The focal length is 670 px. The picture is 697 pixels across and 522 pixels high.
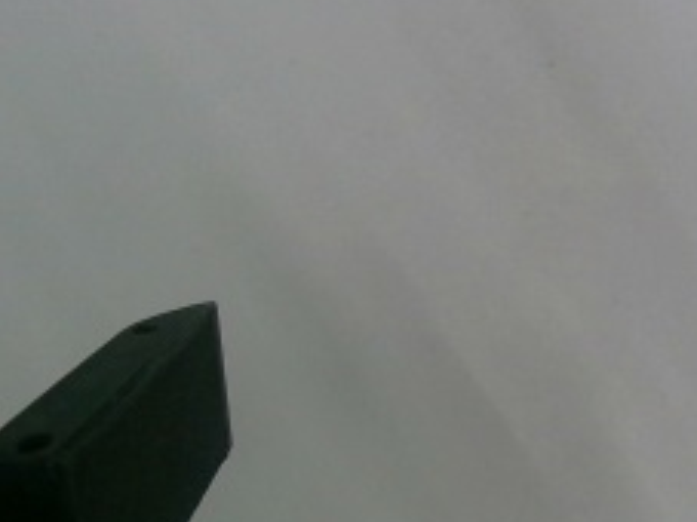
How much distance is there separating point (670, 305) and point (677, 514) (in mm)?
60

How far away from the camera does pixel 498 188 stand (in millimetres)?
189

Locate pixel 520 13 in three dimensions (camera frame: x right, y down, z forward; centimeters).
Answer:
(5.0, -7.2, 19.2)

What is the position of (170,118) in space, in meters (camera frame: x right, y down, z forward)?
(-0.049, -0.040, 0.201)

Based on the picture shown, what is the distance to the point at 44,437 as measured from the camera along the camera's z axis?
6.6cm

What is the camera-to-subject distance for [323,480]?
0.190 m

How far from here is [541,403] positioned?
0.603ft

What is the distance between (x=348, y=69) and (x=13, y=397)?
0.133m

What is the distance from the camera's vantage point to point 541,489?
0.597ft

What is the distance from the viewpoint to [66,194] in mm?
204

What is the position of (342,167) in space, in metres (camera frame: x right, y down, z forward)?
(-0.001, -0.027, 0.195)

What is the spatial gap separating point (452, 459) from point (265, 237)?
8.2 cm

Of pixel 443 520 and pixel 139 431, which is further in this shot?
pixel 443 520

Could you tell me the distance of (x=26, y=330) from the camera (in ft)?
0.665

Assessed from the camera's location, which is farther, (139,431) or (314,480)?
(314,480)

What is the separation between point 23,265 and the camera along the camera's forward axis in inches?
8.03

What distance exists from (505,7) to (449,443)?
127 millimetres

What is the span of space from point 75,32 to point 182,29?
3.0 cm

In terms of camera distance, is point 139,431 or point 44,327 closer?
point 139,431

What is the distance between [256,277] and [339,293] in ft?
0.078

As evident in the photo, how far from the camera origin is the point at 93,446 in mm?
66
